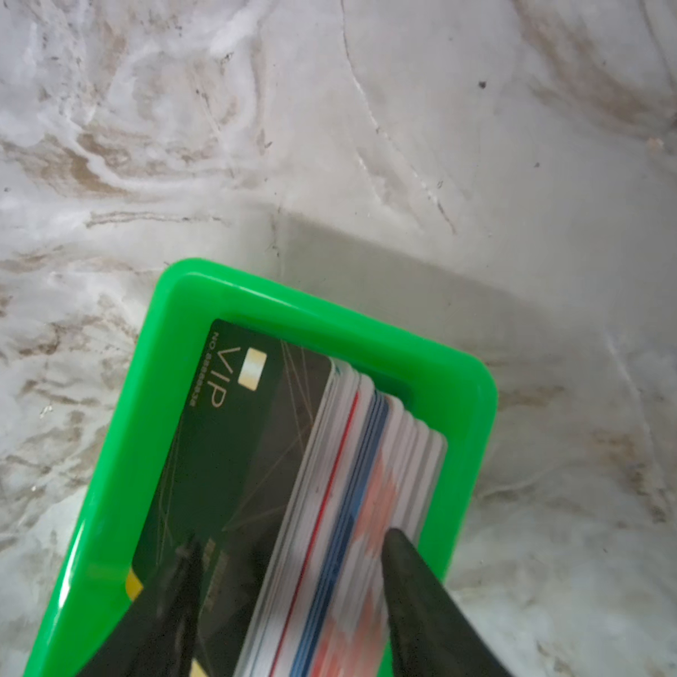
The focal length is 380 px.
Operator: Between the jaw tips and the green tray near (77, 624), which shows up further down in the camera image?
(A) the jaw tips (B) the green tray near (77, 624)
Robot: B
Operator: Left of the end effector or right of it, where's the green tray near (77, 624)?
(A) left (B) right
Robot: A
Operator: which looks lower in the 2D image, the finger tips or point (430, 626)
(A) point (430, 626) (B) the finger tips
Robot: A
